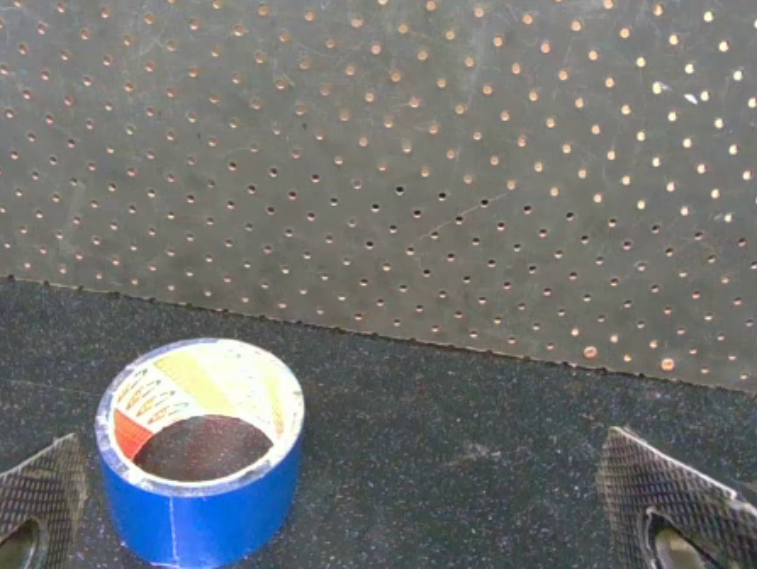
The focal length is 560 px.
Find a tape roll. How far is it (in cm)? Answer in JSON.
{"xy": [194, 523], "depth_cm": 21.2}
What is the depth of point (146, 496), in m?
0.20
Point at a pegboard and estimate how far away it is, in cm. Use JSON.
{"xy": [533, 160], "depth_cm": 32.0}
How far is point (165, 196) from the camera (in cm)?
35.2
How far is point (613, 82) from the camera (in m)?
0.30
